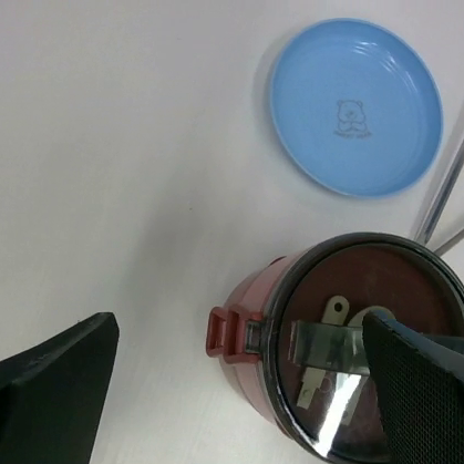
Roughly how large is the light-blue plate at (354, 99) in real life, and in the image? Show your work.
Real span ≈ 19.9 cm
Edge pixels: (290, 42), (422, 175)
Span in pixels = √((422 - 290)² + (175 - 42)²) = 187 px
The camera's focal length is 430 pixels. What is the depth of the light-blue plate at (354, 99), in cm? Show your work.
Depth = focal length · real span / span in pixels = 430 · 19.9 / 187 = 45.8 cm
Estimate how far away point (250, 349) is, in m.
0.244
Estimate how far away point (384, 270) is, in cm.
27.0
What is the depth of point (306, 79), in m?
0.463
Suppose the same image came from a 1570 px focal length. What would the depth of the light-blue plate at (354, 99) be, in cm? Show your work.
Depth = focal length · real span / span in pixels = 1570 · 19.9 / 187 = 167.1 cm
